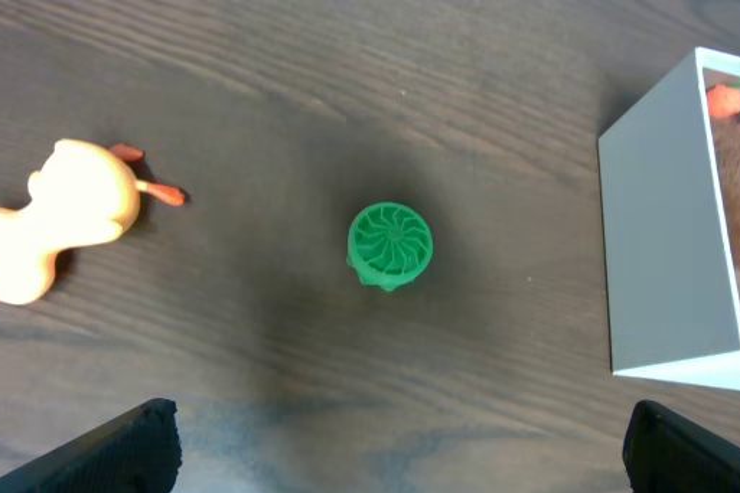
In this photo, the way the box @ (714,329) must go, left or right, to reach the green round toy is left.
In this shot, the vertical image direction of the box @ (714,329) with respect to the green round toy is down.
